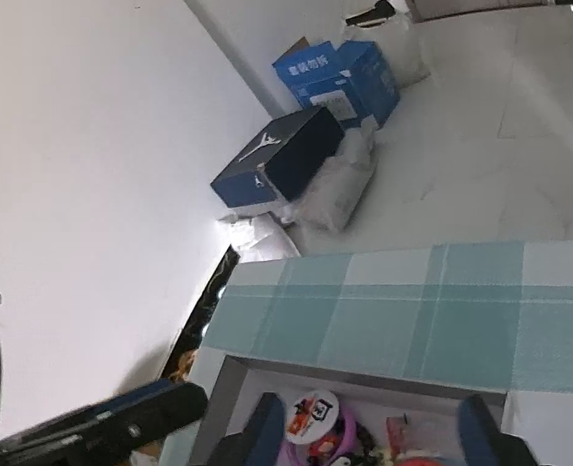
direct distance the shallow grey box at pixel (227, 399)–the dark shoe box at pixel (281, 161) (millimetres): 809
camera-to-white round badge at pixel (313, 415) distance (millimetres): 215
range the white round badge at pixel (313, 415) to pixel (336, 110) (millimetres): 1249
